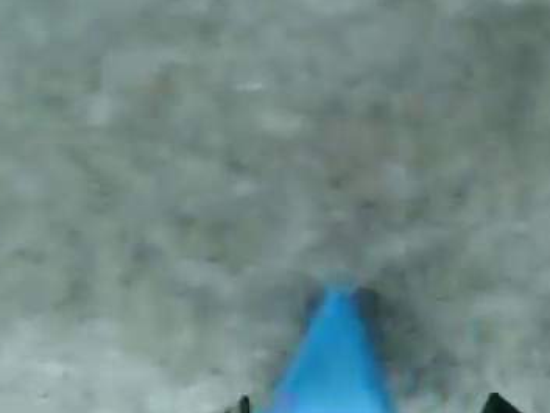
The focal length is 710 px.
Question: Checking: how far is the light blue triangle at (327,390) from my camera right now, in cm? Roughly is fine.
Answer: ~12 cm

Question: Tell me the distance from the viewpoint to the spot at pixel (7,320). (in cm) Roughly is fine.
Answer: ~14 cm

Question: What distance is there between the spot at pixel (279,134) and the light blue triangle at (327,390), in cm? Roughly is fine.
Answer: ~5 cm

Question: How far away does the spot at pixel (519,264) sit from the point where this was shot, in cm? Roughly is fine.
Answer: ~12 cm

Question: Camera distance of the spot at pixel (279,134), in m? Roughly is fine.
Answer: ~0.12 m

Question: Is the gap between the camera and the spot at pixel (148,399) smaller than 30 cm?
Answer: Yep

